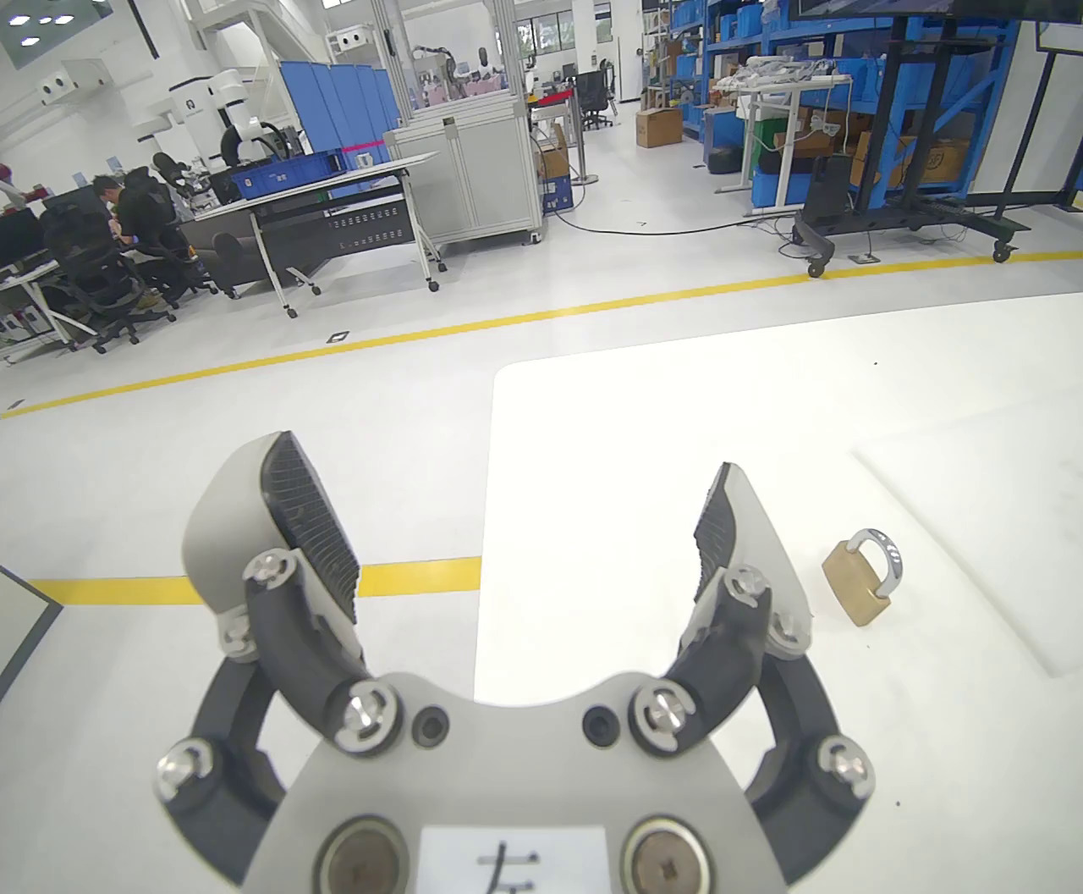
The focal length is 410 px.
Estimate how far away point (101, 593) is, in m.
1.356
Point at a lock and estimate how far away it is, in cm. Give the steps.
Pixel: (863, 577)
Edge pixels: (846, 540), (888, 606)
Apparent size = √((888 − 846)² + (606 − 540)²) = 78 px
Real size ≈ 4.4 cm
Distance = focal length × real size ÷ apparent size = 410 × 4.4 ÷ 78 = 23.1 cm
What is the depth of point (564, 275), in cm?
259.1
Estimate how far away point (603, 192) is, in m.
3.880
